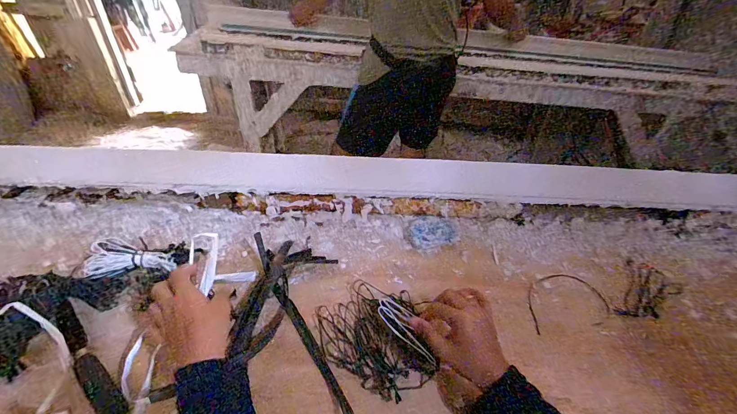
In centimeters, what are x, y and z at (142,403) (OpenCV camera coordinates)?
(-25.9, 22.6, 39.9)

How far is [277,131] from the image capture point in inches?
86.29

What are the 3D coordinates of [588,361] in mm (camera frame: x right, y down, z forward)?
(307, 216, 486)

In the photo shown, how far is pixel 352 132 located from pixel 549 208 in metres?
0.884

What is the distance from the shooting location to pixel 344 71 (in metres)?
1.383

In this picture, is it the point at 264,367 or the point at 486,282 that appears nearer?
the point at 264,367

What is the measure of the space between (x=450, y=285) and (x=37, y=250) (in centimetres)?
65.8

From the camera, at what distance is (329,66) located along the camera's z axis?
1362mm

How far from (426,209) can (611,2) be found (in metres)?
1.664

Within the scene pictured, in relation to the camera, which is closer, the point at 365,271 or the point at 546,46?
the point at 365,271

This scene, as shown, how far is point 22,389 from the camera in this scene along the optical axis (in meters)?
0.400

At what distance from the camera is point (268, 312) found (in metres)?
0.499

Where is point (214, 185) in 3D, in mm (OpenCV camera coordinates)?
(-277, -38, 625)

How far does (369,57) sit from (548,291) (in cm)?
99.5

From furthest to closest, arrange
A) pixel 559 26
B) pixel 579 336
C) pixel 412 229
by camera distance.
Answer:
1. pixel 559 26
2. pixel 412 229
3. pixel 579 336

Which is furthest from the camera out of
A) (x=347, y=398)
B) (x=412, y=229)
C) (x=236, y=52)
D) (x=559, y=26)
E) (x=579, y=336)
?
(x=559, y=26)

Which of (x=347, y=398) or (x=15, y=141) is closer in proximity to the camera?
(x=347, y=398)

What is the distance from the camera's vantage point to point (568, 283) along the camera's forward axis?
1.944ft

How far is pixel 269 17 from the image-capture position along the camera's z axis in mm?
1383

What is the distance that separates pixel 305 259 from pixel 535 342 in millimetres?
369

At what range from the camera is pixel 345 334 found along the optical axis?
48.3 centimetres

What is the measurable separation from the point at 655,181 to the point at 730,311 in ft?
1.309

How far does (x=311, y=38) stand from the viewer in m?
1.399
